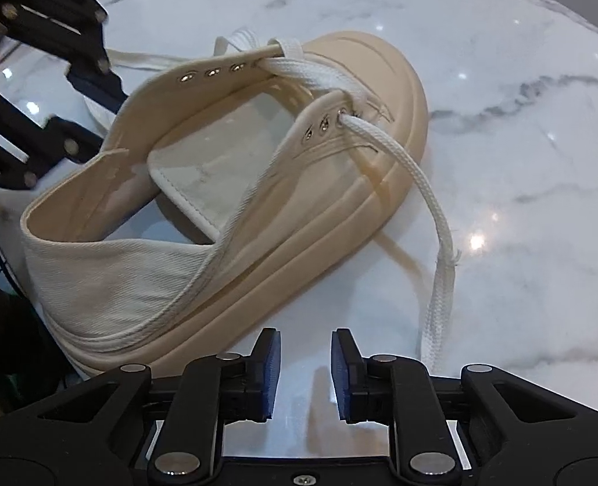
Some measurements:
<question>I wonder if the surface at 287,43 is further away from the camera than the marble table at pixel 541,104.</question>
<answer>no</answer>
<question>Camera-to-surface at 329,216 range, in millimetres? Number only.</question>
<answer>198</answer>
<question>depth check: the surface at 365,208 vs the surface at 349,389, which is farther</question>
<answer>surface at 365,208</answer>
<question>Which is nearest the camera out of the surface at 482,377 and the surface at 85,17?</question>
<answer>surface at 482,377</answer>
<question>How far does the camera sit from the surface at 150,147, in millimetres? Number only.</question>
<answer>195</answer>
<question>how far is it the marble table at pixel 541,104 to the surface at 349,389
(in millimetres) Number only.</question>
<answer>309</answer>
